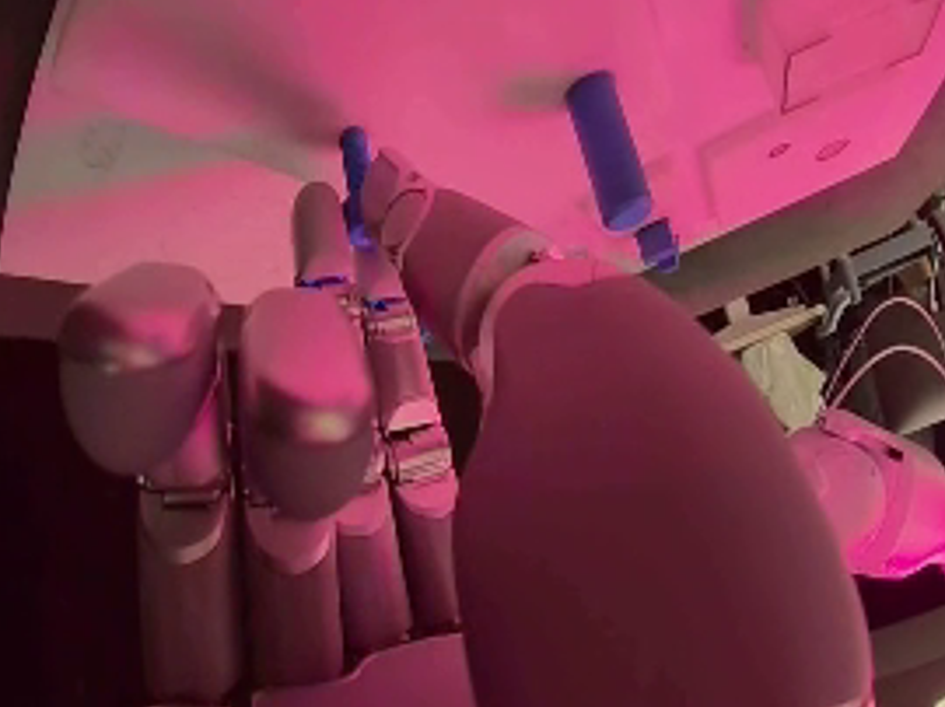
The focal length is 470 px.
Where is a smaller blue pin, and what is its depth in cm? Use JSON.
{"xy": [593, 103], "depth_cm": 13.2}
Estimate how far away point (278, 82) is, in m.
0.112
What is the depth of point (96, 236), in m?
0.131
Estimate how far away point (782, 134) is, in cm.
20.3
